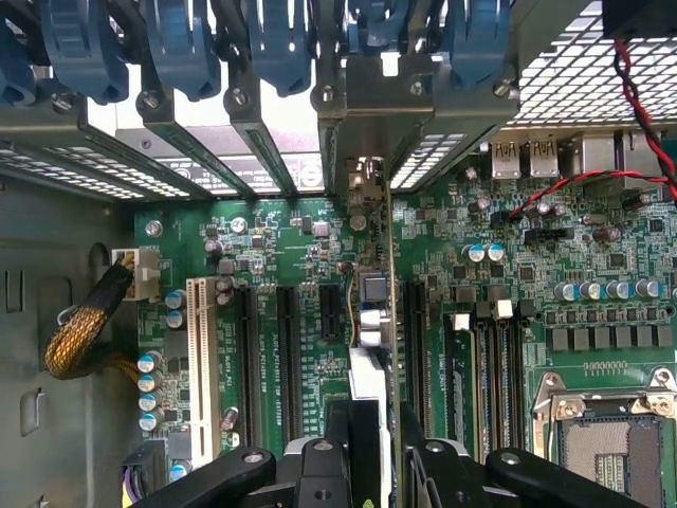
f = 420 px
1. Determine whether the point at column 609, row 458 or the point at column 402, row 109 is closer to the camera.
the point at column 402, row 109
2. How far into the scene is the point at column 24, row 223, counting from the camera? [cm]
14 cm
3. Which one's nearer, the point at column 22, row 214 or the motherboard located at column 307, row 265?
the point at column 22, row 214
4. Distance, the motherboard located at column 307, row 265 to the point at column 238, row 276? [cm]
3 cm
